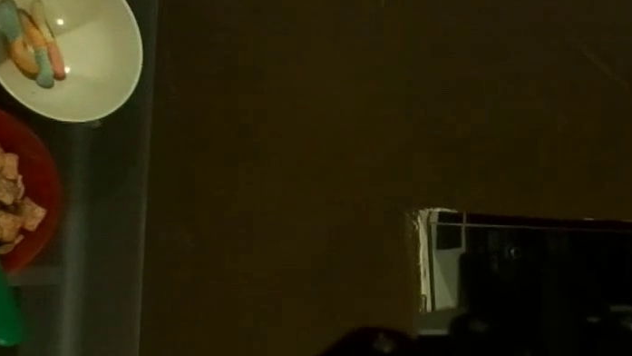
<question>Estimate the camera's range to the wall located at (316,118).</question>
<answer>21.3 inches</answer>
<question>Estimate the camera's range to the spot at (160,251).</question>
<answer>27.7 inches</answer>
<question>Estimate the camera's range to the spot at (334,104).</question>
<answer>20.8 inches</answer>
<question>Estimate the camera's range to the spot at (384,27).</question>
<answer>19.3 inches</answer>
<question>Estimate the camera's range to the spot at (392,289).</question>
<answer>19.8 inches</answer>
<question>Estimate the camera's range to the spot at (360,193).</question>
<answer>20.3 inches</answer>
